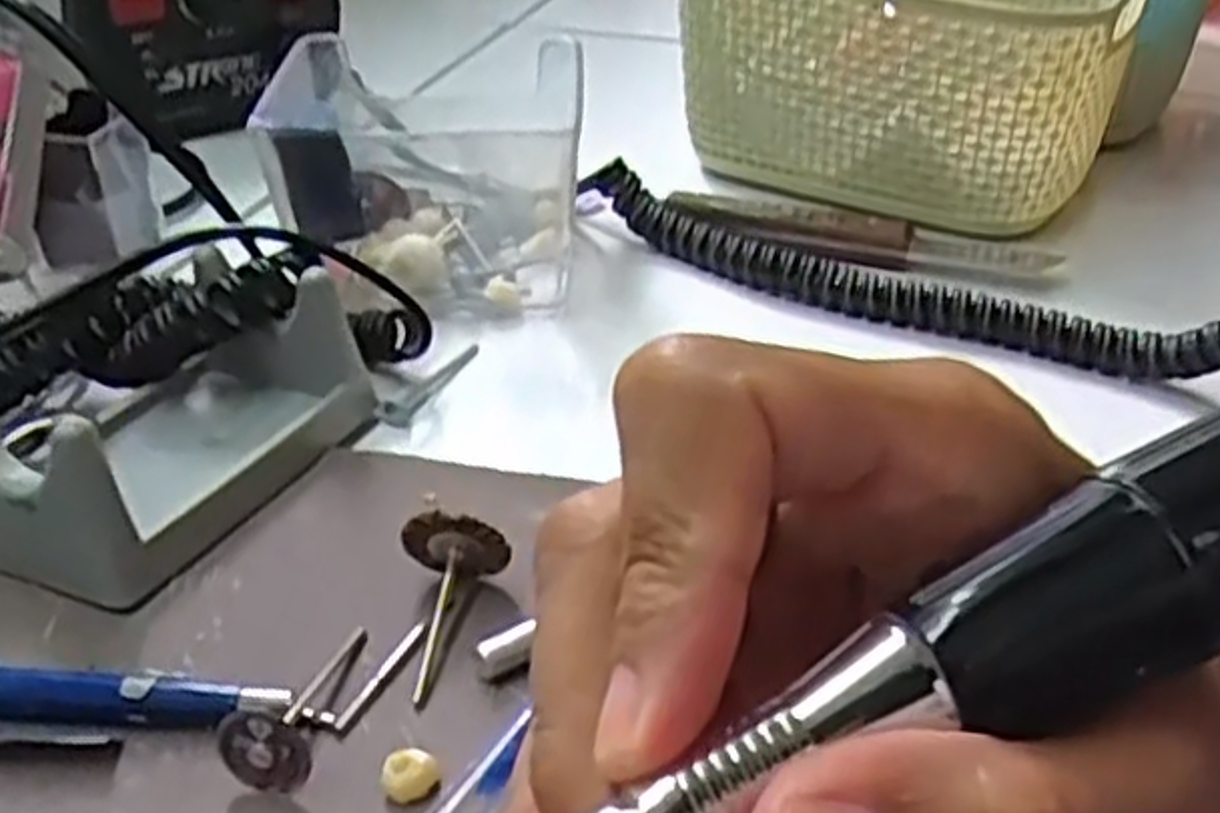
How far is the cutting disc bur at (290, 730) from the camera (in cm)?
25.2
